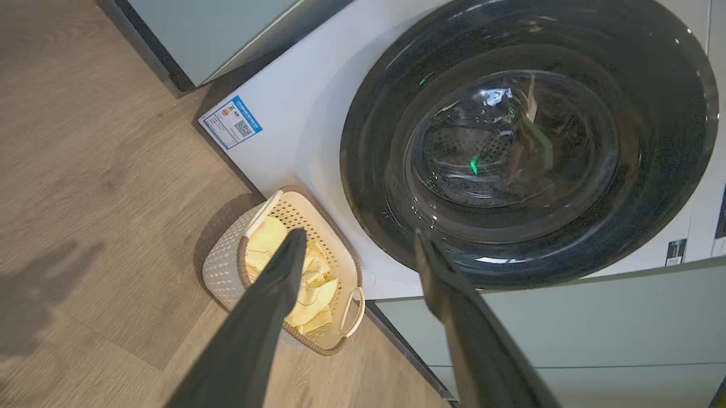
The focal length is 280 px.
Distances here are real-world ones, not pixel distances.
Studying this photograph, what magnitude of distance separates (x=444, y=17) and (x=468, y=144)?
19.3cm

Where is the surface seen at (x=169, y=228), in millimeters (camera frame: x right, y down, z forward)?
(-318, 47, 457)

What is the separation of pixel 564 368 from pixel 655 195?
0.638 metres

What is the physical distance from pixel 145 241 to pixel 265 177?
0.752 feet

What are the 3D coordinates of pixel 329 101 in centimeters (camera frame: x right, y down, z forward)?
(-4.7, -15.0, 42.2)

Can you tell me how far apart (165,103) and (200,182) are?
6.57 inches

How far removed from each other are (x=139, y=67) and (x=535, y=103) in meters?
0.668

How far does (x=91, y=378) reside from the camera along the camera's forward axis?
32.8cm

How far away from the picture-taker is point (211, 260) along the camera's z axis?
44.9 centimetres

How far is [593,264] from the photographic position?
43.5 centimetres

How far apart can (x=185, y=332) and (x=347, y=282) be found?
0.308 meters

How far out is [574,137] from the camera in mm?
376

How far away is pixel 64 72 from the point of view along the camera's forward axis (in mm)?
399

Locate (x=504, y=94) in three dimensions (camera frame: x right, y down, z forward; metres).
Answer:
(0.193, -0.141, 0.365)

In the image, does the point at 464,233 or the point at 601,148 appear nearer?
the point at 601,148

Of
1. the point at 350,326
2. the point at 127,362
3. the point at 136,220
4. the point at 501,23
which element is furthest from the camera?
the point at 350,326

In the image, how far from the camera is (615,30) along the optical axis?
26.8cm

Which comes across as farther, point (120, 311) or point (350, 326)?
point (350, 326)

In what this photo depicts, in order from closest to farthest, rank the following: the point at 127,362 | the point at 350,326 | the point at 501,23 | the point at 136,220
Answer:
the point at 501,23
the point at 127,362
the point at 136,220
the point at 350,326

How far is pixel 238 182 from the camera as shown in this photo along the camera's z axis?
0.591 m

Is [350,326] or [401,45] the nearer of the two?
[401,45]

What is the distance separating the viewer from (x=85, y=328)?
337 mm

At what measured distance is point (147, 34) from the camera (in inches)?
17.36
